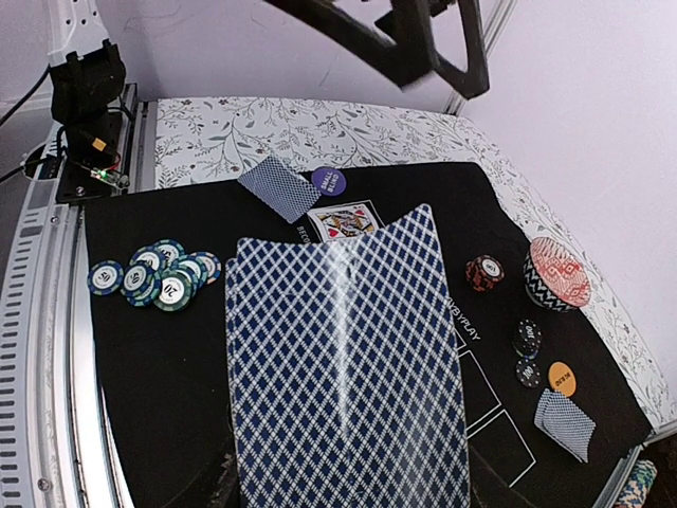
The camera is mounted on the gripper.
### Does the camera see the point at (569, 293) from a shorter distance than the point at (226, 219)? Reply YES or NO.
NO

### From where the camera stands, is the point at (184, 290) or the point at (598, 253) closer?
The point at (184, 290)

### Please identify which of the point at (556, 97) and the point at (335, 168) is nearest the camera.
The point at (335, 168)

